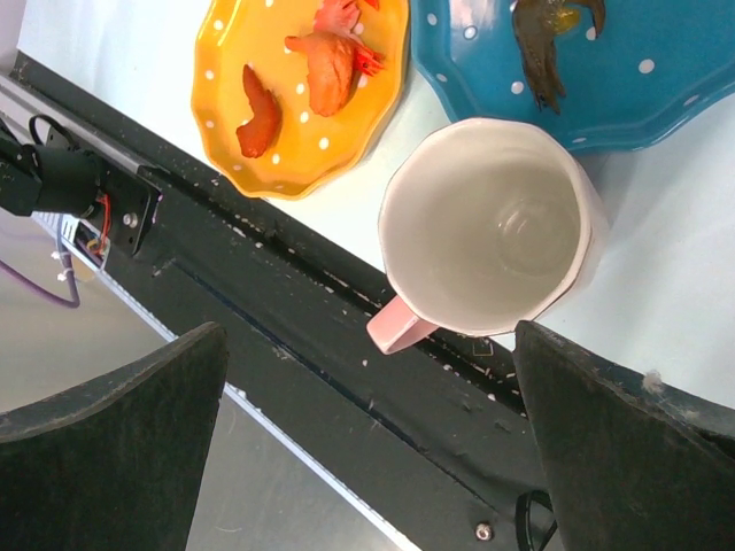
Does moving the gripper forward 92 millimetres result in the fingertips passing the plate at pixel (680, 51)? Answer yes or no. no
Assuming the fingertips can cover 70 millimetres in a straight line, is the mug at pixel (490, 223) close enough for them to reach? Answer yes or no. no
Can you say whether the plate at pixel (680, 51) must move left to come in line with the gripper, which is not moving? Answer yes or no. yes
